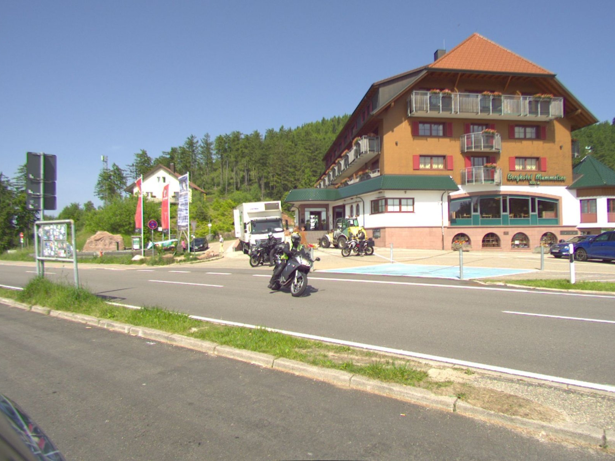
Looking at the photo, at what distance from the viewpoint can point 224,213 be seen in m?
70.6

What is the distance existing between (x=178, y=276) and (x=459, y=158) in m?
26.5

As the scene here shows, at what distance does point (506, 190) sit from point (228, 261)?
25.4 meters

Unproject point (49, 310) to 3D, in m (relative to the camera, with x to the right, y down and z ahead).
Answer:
(-5.14, 1.56, 7.91)

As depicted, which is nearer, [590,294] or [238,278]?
[590,294]

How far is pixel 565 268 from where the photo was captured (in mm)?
16222

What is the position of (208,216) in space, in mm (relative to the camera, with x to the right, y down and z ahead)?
(-16048, -2202, 63494)

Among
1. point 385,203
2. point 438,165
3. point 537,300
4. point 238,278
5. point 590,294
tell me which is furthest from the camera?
point 438,165

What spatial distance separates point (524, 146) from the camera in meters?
34.4

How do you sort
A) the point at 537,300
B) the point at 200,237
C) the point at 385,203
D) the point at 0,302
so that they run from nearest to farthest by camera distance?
1. the point at 537,300
2. the point at 0,302
3. the point at 385,203
4. the point at 200,237

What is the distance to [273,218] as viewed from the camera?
26590 mm

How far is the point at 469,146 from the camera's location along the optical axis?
33445 mm

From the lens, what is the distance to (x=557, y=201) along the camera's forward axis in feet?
114

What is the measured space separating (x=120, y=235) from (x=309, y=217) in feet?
82.0

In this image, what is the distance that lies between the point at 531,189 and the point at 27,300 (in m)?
37.4

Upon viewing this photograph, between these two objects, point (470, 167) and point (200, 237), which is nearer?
point (470, 167)

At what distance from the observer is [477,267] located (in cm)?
1724

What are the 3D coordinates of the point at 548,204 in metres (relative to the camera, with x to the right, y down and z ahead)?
(23.80, -2.51, 36.80)

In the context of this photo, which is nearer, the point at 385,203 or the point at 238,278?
the point at 238,278

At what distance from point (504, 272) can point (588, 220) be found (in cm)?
2666

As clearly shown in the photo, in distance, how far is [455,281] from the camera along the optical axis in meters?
12.3

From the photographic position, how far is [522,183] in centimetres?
3414

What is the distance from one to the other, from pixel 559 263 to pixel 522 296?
1241 centimetres
